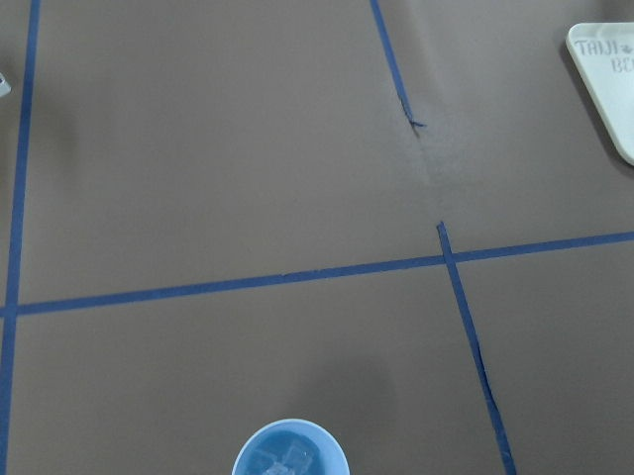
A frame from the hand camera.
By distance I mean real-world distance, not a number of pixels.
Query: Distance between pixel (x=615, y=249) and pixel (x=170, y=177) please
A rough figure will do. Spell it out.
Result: forty-seven centimetres
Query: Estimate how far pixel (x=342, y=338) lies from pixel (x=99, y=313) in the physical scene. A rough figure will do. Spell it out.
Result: twenty-one centimetres
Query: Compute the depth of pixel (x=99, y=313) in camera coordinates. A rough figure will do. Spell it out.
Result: forty centimetres
